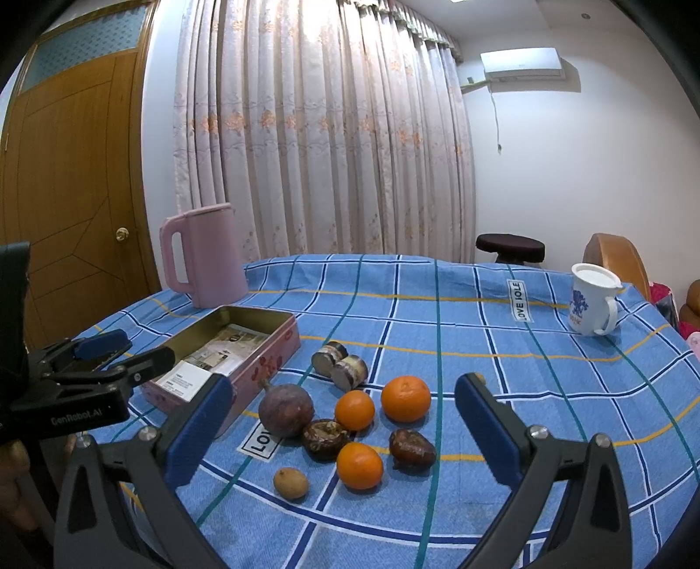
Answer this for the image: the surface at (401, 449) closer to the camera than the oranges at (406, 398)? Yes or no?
Yes
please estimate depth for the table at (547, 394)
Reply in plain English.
The distance between the lens and the table at (547, 394) is 216 millimetres.
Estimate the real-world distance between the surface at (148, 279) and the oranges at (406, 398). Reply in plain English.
The distance separating the surface at (148, 279) and the oranges at (406, 398) is roughly 1228 millimetres.
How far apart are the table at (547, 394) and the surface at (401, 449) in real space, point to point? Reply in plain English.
A string stretched from the table at (547, 394) to the surface at (401, 449) would measure 185 millimetres.
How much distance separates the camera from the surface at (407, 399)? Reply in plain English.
The camera sees the surface at (407, 399) at a depth of 224 millimetres.
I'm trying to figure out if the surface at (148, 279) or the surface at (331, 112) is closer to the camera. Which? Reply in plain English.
The nearer to the camera, of the surface at (148, 279) and the surface at (331, 112), is the surface at (148, 279).
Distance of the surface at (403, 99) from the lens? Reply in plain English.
The surface at (403, 99) appears at a camera distance of 1476 millimetres.
